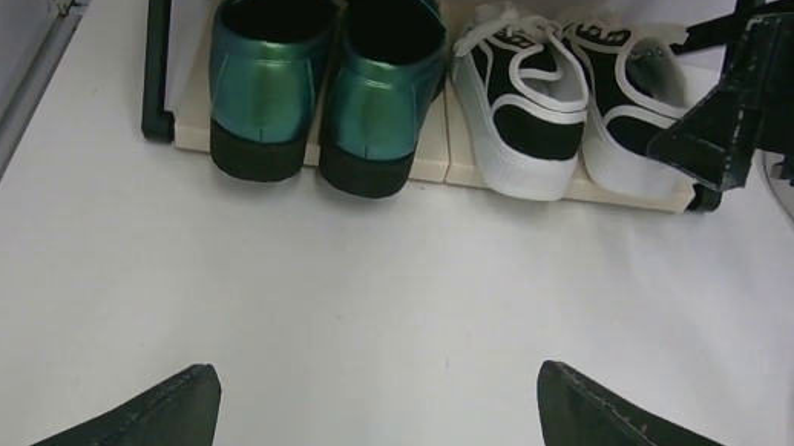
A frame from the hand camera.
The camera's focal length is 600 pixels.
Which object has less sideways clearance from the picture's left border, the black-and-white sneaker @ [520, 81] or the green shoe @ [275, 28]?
the green shoe
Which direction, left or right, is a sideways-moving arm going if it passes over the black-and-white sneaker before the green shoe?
left
